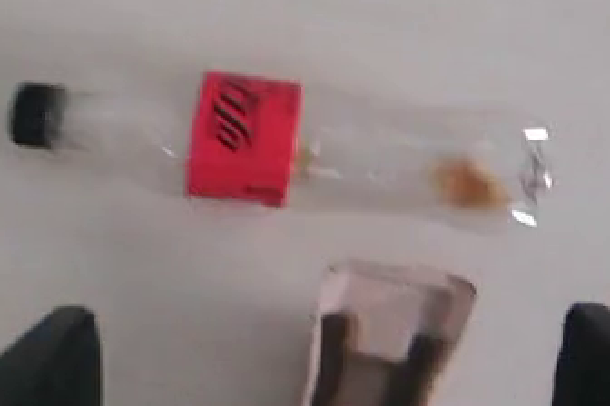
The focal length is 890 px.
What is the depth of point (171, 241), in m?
0.430
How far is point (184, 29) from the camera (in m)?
0.462
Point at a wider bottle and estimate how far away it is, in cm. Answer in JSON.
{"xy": [235, 135], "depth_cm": 38.7}
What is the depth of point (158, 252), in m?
0.428
